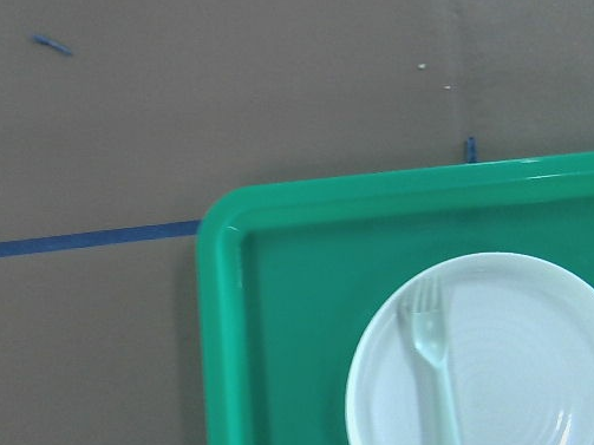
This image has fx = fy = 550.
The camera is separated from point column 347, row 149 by 34 centimeters.
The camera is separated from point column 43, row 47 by 34 centimeters.
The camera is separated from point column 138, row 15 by 34 centimeters.
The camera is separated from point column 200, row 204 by 33 centimeters.
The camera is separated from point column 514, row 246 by 34 centimeters.
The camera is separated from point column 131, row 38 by 34 centimeters.
